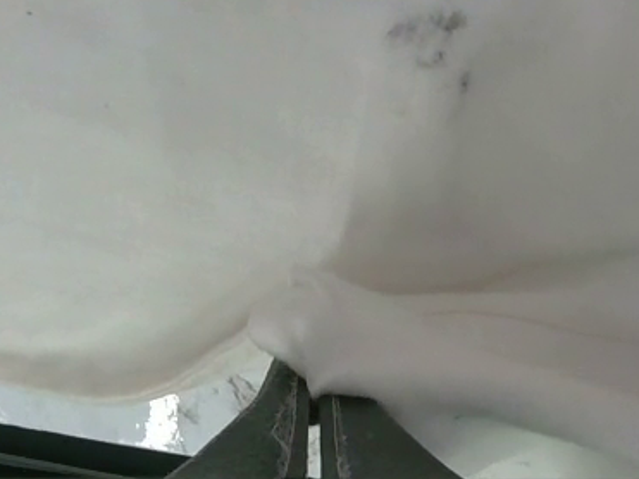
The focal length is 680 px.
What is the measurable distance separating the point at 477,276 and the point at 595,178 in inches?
1.43

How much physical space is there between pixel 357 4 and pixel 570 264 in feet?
0.264

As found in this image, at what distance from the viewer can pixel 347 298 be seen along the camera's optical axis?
15.9cm

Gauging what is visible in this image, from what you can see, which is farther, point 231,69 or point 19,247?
point 19,247

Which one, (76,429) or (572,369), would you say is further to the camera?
(76,429)

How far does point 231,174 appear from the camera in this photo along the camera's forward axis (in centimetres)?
16.6

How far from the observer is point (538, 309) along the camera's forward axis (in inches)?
6.59

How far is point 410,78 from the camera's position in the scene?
15.1 cm

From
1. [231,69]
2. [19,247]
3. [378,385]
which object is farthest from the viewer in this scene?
[19,247]

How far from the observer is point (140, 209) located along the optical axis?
0.567ft

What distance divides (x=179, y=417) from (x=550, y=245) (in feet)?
0.385

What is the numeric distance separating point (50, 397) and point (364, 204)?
116 millimetres

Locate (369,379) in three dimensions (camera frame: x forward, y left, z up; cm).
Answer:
(13.2, -1.0, -2.8)

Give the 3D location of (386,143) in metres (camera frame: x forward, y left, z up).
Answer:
(0.158, -0.016, 0.022)

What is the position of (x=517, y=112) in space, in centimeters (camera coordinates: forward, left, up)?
(15.1, -4.4, 2.8)

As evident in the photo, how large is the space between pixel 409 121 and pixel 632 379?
3.42 inches

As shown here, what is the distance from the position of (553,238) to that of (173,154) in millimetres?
95

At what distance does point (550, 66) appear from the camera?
0.146 meters

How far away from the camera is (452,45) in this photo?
0.147m

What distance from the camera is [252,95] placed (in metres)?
0.157

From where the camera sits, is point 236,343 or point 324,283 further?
point 236,343

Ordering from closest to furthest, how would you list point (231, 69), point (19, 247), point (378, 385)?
1. point (378, 385)
2. point (231, 69)
3. point (19, 247)

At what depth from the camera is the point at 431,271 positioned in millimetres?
170
